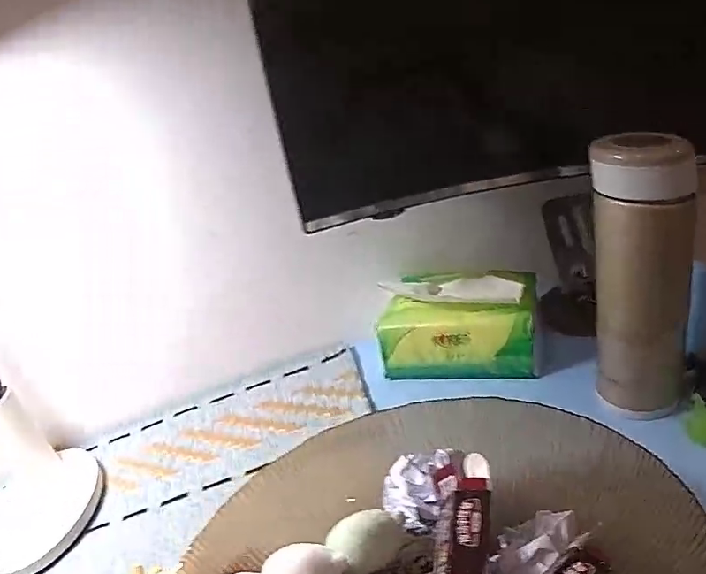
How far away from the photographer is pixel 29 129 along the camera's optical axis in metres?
0.42

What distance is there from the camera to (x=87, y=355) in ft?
1.67

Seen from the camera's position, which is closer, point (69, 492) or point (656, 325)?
point (656, 325)

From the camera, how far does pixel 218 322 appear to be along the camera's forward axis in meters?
0.53

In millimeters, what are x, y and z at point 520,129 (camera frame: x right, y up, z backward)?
(126, 132, -411)

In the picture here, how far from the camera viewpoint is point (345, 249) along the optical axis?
0.53m

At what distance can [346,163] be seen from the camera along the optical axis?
1.286 feet

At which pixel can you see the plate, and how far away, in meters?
(679, 535), 0.194 meters

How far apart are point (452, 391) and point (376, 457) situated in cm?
14.3

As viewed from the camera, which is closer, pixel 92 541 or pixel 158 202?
pixel 92 541

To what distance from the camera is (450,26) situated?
378mm

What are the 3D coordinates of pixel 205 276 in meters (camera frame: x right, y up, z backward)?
(-0.142, 0.016, -0.516)

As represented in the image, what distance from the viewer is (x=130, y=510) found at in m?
0.41

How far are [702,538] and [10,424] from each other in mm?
543

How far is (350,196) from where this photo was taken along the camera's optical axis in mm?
401

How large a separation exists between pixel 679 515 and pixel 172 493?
384 mm

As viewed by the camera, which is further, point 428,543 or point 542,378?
point 542,378

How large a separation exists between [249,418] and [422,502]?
264 millimetres
